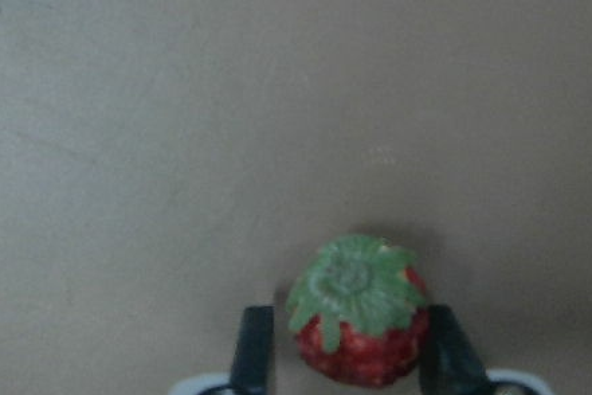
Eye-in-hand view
(1) Let me know whether the strawberry near (x=357, y=302) exceeds 0.04 meters in width.
Solution: No
(2) Depth reading at the strawberry near (x=357, y=302)?
Solution: Roughly 0.127 meters
